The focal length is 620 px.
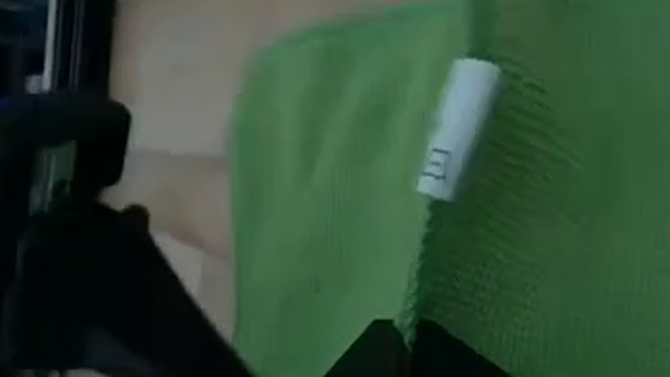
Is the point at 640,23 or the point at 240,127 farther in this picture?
the point at 240,127

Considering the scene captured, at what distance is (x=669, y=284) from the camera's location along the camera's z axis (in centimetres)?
13.0

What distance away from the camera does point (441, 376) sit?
8.0 centimetres

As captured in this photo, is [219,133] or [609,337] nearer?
[609,337]

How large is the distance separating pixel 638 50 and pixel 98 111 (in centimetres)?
15.0

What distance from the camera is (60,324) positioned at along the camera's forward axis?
17.3 centimetres

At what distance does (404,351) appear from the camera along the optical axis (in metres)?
0.090

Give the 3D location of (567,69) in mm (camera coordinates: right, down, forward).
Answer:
(55, -28, 147)

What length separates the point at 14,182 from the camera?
6.44 inches

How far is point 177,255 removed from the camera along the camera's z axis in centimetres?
34.6

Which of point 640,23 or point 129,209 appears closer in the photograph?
point 640,23

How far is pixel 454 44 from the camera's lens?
18.3 centimetres

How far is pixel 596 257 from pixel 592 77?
0.042m

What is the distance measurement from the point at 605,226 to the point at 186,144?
253 mm

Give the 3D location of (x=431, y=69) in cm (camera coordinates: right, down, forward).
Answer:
(2.9, -3.6, 19.0)

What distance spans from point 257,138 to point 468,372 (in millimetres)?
201

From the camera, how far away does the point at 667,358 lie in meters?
0.128
